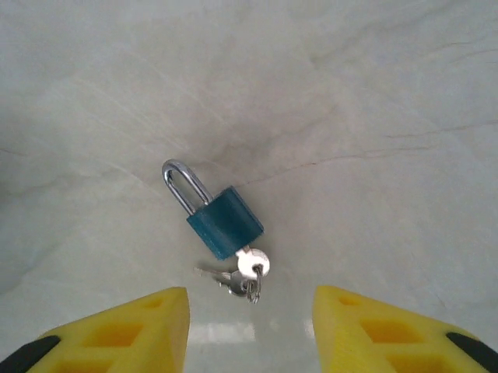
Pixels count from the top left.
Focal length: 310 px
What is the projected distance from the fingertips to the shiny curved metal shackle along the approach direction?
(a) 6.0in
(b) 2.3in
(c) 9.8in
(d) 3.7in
(b) 2.3in
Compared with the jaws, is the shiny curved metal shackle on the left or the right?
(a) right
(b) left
(b) left
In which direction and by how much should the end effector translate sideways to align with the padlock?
0.4in left
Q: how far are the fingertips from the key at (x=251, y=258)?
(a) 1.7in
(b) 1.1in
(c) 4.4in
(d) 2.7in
(a) 1.7in
